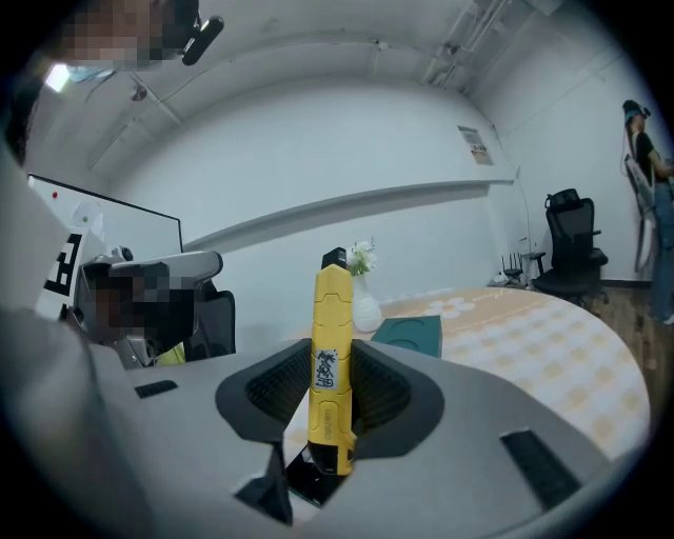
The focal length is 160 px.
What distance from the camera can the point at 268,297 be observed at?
1215mm

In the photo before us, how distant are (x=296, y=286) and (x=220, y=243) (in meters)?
0.764

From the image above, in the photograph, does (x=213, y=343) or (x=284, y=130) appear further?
(x=284, y=130)

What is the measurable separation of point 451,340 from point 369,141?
148.2cm

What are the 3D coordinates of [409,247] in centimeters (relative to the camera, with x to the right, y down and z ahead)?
(64.1, -13.4, 130.6)

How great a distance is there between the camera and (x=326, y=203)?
1.205 m

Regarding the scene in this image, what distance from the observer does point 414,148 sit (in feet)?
3.840

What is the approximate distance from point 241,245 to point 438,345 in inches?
54.90

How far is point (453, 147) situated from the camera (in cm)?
120.5

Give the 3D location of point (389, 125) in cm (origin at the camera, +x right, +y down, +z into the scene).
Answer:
(49.8, -128.4, 115.9)

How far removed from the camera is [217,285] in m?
1.171

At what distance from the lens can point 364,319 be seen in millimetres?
501

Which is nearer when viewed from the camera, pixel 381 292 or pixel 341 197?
pixel 341 197

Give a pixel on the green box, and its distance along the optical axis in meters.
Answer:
(411,334), 0.312 meters

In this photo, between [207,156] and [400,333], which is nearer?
[400,333]

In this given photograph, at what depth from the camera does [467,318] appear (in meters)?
0.376

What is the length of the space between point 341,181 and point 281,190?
45.6cm

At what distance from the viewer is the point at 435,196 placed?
1335 mm

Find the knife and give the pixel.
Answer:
[329,363]
